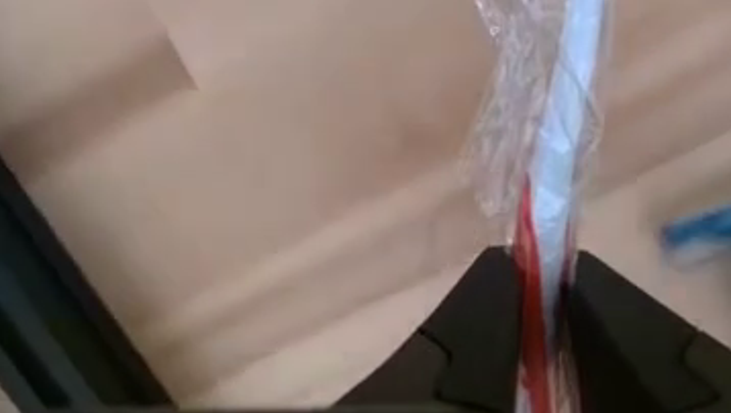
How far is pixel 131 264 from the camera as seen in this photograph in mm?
187

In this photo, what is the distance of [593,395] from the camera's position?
0.080 meters

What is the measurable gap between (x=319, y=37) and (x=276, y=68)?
13mm

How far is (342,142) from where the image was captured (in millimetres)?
166

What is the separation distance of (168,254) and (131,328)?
2.4 cm

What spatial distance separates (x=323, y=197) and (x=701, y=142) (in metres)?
0.094

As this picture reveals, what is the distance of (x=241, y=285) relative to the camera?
183mm

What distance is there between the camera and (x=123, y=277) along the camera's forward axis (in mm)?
189

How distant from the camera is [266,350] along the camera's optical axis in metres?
0.186

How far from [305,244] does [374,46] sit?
5.4cm

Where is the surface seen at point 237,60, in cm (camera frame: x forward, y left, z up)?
(16.6, 3.0, 3.6)

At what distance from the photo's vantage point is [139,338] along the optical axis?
192mm

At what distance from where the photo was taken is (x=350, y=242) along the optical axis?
173 mm

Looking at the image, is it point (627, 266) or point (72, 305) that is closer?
point (627, 266)

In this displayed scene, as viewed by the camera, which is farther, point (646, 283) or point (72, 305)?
point (72, 305)

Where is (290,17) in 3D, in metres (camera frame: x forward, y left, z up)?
(0.160, 0.017, 0.045)

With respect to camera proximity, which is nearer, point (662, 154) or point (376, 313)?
point (662, 154)
